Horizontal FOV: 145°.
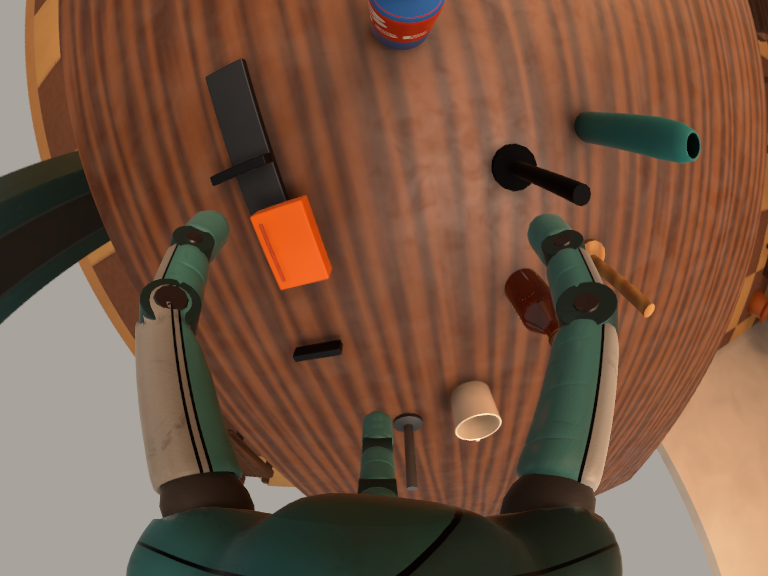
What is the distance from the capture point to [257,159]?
27.5cm

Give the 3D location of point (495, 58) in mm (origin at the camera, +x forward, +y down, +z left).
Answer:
(246, -248, -120)

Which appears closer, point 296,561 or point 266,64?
point 296,561

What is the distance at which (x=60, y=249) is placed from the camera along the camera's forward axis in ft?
1.209

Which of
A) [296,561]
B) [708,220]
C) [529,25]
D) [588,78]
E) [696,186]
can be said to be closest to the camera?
[296,561]

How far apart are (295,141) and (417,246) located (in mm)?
187

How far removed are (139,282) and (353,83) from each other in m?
0.436

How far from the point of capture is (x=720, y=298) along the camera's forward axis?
0.403 metres

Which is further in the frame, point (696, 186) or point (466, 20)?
point (696, 186)

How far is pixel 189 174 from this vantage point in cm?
30.6

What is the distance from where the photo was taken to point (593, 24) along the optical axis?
0.668ft

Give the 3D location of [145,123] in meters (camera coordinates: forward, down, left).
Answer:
(0.265, -0.213, 0.309)

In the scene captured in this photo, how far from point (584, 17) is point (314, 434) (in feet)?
2.677

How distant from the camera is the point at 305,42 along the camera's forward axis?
0.239 meters

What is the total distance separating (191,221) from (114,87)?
16.00 inches

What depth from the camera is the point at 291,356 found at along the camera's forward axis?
44.8 centimetres

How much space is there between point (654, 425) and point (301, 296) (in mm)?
1143

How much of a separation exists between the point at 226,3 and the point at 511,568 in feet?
1.454

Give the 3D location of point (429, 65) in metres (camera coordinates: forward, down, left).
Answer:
(0.255, -0.232, -0.047)

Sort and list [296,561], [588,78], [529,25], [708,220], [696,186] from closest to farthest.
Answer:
1. [296,561]
2. [529,25]
3. [588,78]
4. [696,186]
5. [708,220]

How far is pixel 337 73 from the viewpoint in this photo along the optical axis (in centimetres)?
25.9

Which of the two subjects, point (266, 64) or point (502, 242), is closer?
point (266, 64)

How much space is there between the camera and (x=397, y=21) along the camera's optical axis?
0.545 feet
